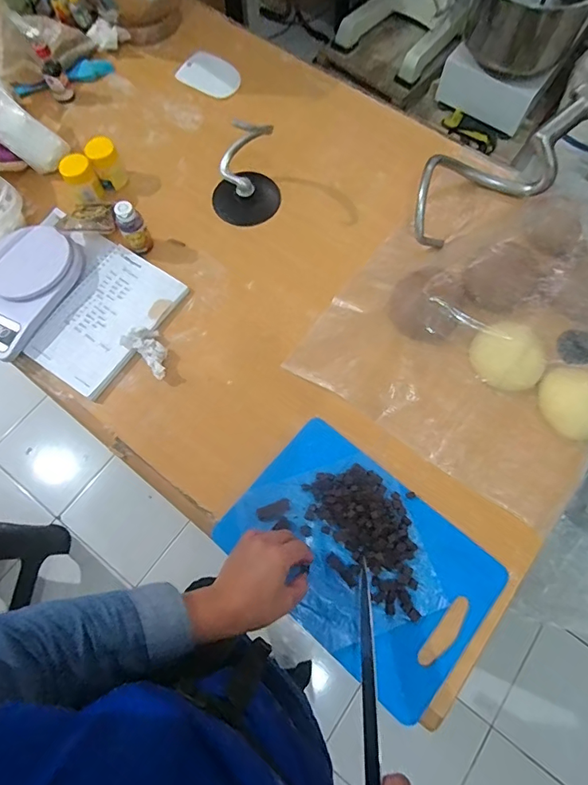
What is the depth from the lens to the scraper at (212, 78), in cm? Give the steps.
Edge pixels: (183, 62), (238, 89)
Physical size parallel to the image plane ≈ 11.1 cm
Size in the image = √((238 - 183)² + (89 - 62)²) = 61 px
Focal length ≈ 450 px
Distance = focal length × physical size / size in the image = 450 × 11.1 / 61 = 81.9 cm
